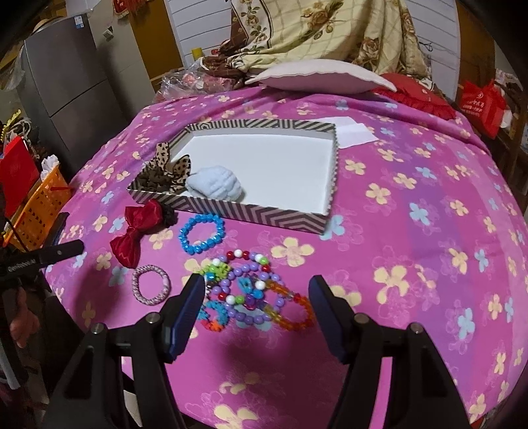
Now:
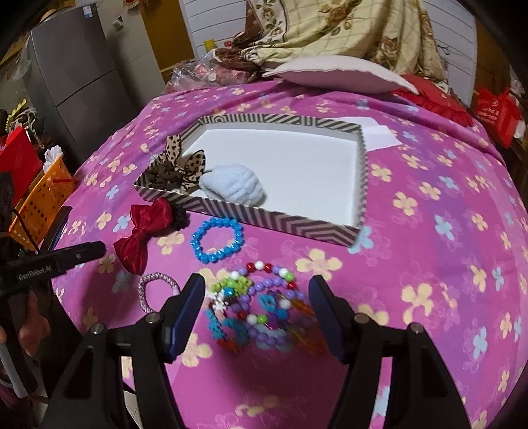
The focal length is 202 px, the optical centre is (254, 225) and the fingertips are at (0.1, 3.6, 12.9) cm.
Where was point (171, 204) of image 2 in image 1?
[160, 205]
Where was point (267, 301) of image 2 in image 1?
[244, 283]
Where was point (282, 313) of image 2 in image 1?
[257, 293]
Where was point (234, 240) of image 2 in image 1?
[216, 233]
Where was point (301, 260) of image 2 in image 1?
[276, 247]
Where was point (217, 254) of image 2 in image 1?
[201, 246]
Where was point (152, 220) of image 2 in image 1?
[144, 219]
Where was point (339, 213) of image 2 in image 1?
[313, 205]
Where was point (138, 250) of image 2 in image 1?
[132, 247]
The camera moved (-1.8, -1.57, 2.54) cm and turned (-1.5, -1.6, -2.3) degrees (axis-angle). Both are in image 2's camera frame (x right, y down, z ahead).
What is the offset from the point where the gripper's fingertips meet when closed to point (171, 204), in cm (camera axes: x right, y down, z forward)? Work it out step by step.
Same point in image 1: (160, 205)
Lens distortion: small
Corrected for the turn = (160, 205) rotated by (1.5, 1.6, 2.3) degrees = (167, 196)
Parallax in y = 196 - 204 = -8 px, too small to triangulate
Depth by eye ≈ 25.8 cm
Right of the camera ≈ -11.4 cm
Down from the camera ≈ -2.9 cm
Offset = (right, down, depth) - fingertips = (-11.4, -2.9, 25.8) - (0.1, 3.6, 12.9) = (-11.5, -6.5, 12.9) cm
Between the fingers? no
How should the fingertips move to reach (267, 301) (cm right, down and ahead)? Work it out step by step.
Same point in image 1: (244, 283)
Lens distortion: too large to triangulate
Depth by eye ≈ 17.3 cm
Right of the camera ≈ 1.1 cm
Down from the camera ≈ 6.8 cm
Offset = (right, down, depth) - fingertips = (1.1, 6.8, 17.3) - (0.1, 3.6, 12.9) = (1.0, 3.2, 4.4) cm
Between the fingers? no
